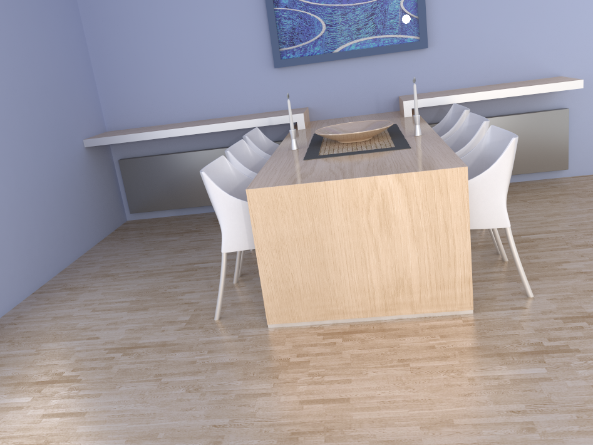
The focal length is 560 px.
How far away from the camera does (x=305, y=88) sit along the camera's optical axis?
470 centimetres

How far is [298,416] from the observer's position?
207cm

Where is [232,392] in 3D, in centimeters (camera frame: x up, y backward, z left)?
(-70, -228, 26)

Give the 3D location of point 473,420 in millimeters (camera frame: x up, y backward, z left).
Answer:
(-686, -1924, -613)

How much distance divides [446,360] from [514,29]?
3165 millimetres

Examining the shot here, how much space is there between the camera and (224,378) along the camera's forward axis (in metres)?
2.39

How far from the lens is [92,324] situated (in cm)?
309

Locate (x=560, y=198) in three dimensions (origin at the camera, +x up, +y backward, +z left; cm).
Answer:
(18, -417, -198)

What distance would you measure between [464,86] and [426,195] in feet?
7.97

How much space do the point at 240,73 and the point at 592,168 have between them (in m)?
3.07

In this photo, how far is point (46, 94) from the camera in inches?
160

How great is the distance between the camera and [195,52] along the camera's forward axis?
4.70m

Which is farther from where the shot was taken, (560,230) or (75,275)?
(75,275)

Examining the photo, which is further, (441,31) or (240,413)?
(441,31)

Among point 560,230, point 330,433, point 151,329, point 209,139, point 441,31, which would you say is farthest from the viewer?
point 209,139

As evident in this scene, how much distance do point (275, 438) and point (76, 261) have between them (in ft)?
9.27

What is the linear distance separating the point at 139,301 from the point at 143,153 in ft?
6.74

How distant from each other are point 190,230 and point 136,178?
2.68 ft

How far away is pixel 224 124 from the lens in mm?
4392

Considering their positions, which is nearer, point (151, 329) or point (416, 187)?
point (416, 187)

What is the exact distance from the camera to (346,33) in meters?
4.47

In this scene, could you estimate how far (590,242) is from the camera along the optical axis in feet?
10.8

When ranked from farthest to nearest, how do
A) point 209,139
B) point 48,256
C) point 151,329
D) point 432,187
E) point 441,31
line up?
point 209,139 > point 441,31 > point 48,256 > point 151,329 > point 432,187
